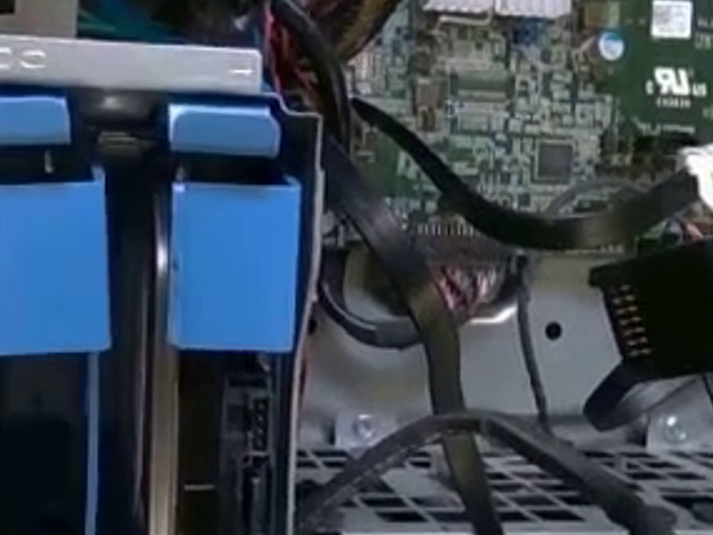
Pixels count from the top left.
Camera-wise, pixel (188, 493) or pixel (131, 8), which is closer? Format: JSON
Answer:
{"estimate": "pixel (188, 493)"}
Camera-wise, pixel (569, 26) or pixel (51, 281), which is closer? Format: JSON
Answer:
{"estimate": "pixel (51, 281)"}
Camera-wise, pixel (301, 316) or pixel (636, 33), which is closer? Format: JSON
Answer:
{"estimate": "pixel (301, 316)"}
